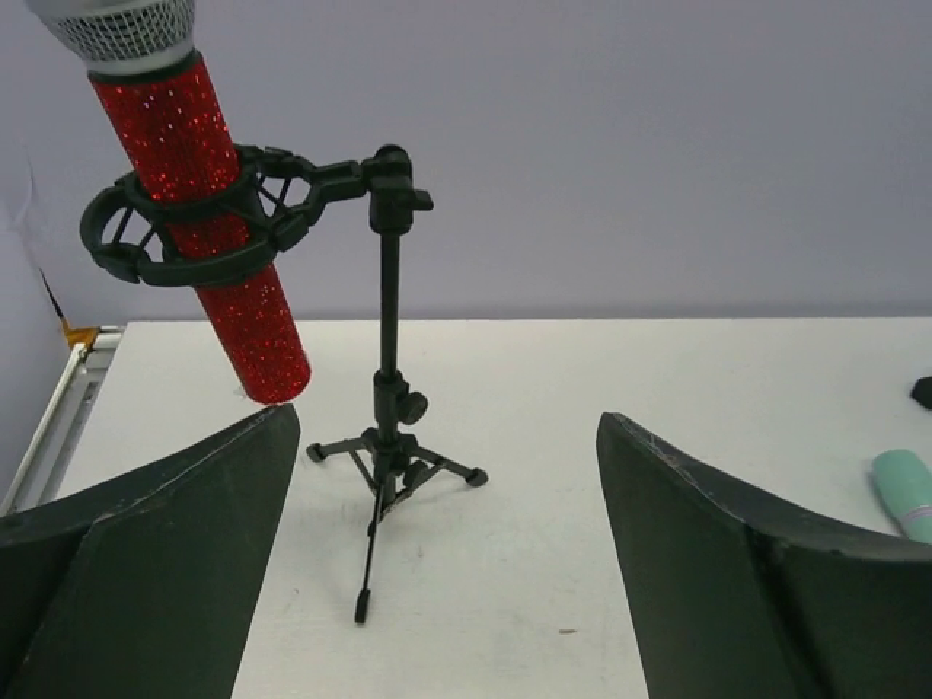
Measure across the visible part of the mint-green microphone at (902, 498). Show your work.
Real size ≈ 7.2 cm
Edge pixels: (902, 450), (902, 529)
Size in the image = 529 - 450 = 79 px
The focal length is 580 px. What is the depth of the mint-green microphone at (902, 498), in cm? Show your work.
Depth = focal length × real size / size in the image = 580 × 7.2 / 79 = 52.9 cm
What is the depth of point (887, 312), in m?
0.78
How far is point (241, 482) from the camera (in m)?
0.12
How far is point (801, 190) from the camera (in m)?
0.61
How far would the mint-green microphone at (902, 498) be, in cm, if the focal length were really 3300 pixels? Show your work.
Depth = focal length × real size / size in the image = 3300 × 7.2 / 79 = 300.8 cm
